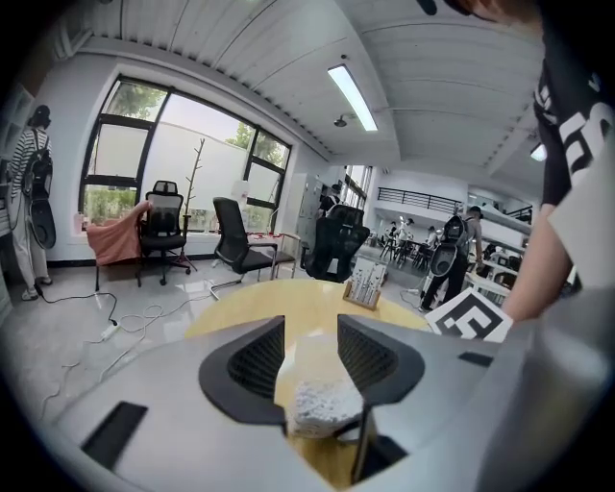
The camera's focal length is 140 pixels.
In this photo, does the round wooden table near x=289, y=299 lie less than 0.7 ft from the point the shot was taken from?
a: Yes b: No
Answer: b
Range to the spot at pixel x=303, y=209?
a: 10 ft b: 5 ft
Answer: a
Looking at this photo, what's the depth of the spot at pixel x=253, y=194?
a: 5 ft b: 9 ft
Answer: b
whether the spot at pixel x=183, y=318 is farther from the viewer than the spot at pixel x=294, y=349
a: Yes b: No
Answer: a
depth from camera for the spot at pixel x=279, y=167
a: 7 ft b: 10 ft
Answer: b
